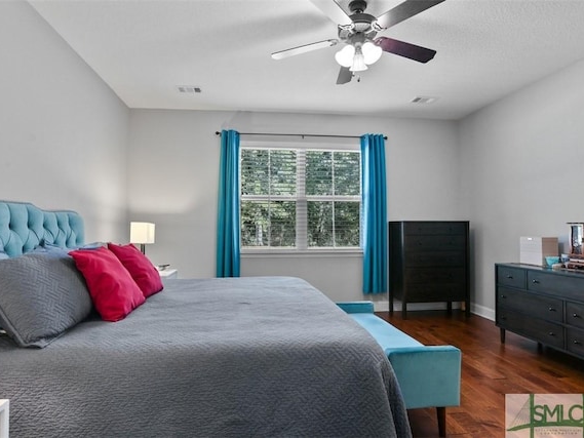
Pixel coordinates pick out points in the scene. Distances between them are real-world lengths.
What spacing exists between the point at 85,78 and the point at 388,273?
3.97 m

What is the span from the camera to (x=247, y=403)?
1.16m

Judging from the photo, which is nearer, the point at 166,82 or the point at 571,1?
the point at 571,1

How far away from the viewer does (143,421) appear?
1.09 m

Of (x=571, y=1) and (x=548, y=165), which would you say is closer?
(x=571, y=1)

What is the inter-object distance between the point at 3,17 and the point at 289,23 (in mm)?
1794

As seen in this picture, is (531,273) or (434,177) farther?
(434,177)

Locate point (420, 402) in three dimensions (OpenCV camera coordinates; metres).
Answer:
(0.63, 0.91, 1.69)

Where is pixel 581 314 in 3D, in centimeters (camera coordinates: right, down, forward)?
(213, 70, 256)

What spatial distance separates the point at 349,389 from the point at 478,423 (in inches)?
46.3

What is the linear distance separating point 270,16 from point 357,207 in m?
2.75

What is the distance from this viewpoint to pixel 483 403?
2.10 metres

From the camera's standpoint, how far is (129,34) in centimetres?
258

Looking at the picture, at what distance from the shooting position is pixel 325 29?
2565 mm

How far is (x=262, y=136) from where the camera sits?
4.37 m

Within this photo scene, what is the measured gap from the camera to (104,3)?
7.30 ft

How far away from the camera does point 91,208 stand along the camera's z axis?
317 cm

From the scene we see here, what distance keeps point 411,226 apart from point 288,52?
2612 millimetres

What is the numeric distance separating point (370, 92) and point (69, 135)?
2938 millimetres

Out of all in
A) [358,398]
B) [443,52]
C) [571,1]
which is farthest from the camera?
[443,52]

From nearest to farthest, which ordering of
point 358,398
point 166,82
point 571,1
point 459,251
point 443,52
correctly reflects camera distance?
point 358,398 → point 571,1 → point 443,52 → point 166,82 → point 459,251

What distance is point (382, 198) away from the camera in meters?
4.44

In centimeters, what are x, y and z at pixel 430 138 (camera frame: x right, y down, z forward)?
(189, -109, 469)
